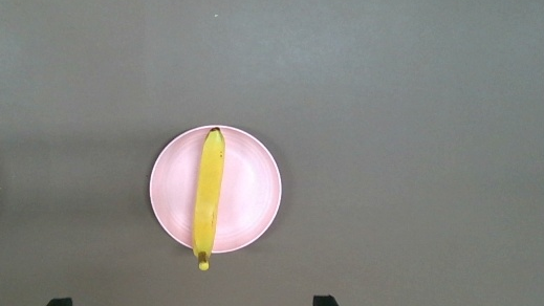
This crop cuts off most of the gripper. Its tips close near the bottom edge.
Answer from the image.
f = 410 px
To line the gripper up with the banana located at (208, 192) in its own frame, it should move 0.1 inches to the left and 1.7 inches down.
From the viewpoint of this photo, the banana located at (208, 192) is 23.5 inches away.
